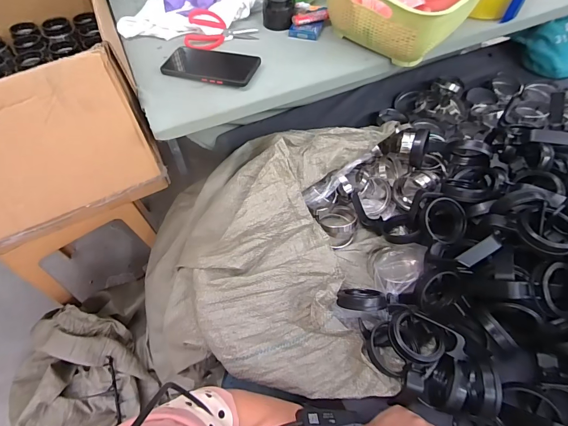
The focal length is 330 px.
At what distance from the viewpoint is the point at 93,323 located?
770 millimetres

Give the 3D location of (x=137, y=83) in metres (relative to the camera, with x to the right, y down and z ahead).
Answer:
(-0.248, -0.219, 0.537)

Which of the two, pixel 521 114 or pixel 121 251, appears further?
pixel 121 251

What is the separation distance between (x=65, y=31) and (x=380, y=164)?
69.6cm

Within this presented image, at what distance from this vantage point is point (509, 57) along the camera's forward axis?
0.842 metres

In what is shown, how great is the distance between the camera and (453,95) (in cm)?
76.7

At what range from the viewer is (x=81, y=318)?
2.490 feet

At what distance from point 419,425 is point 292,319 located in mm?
207

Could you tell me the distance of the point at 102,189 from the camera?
0.533 meters

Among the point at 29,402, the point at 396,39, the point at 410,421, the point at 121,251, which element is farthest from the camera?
the point at 121,251

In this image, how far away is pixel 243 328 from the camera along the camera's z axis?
50.5cm

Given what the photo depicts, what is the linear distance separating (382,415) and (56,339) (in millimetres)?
734

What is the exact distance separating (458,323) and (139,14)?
0.794 m

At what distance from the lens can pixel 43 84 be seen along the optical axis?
0.422 metres

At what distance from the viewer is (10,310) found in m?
1.012

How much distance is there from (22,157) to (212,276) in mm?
336

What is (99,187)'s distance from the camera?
1.743 feet

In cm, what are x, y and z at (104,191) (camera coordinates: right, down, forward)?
(-30.5, -3.6, 53.5)

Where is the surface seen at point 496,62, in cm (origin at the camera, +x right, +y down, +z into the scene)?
(51.8, -37.1, 84.9)

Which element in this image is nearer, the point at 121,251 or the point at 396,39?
the point at 396,39

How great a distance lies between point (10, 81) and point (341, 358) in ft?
1.942

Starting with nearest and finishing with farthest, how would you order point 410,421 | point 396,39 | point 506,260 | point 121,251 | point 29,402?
1. point 410,421
2. point 506,260
3. point 396,39
4. point 29,402
5. point 121,251

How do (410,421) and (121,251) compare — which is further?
(121,251)
